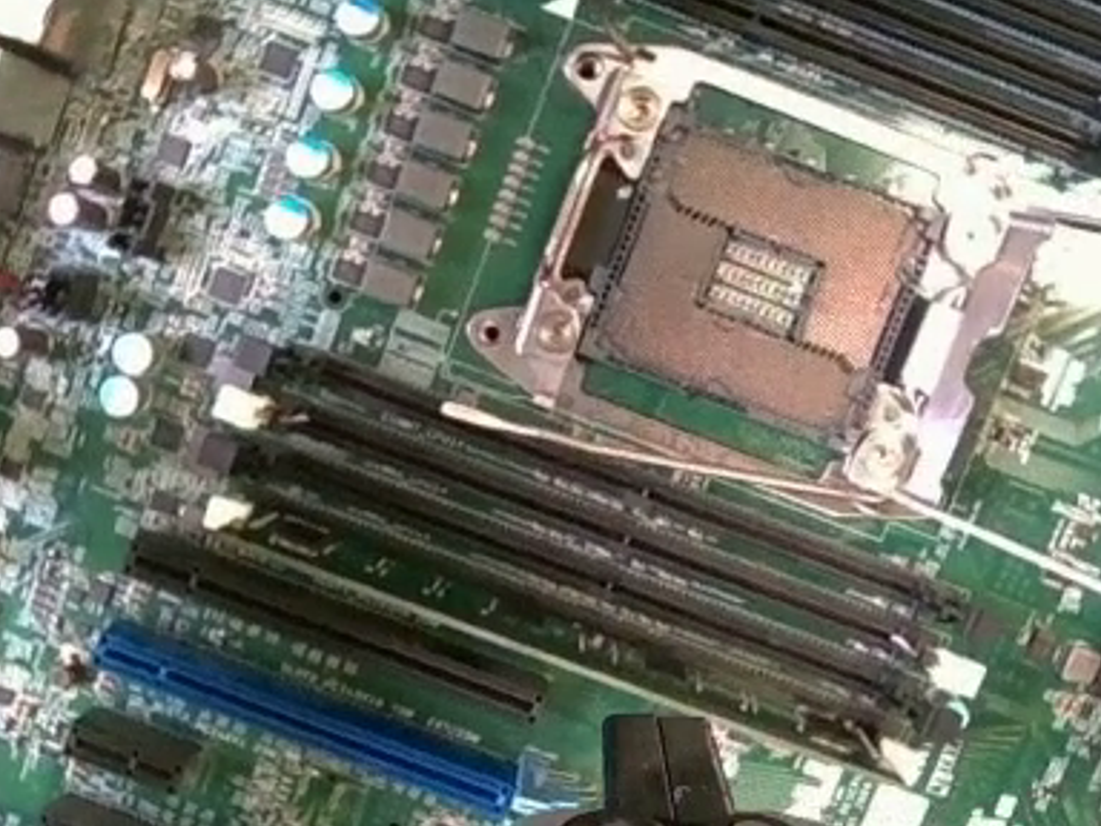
> Please report the distance between the lens and the bare CPU socket at column 741, row 276. Answer in cm.
22.7 cm
> Hey, how wide's the bare CPU socket at column 741, row 276 (cm)?
5.8 cm
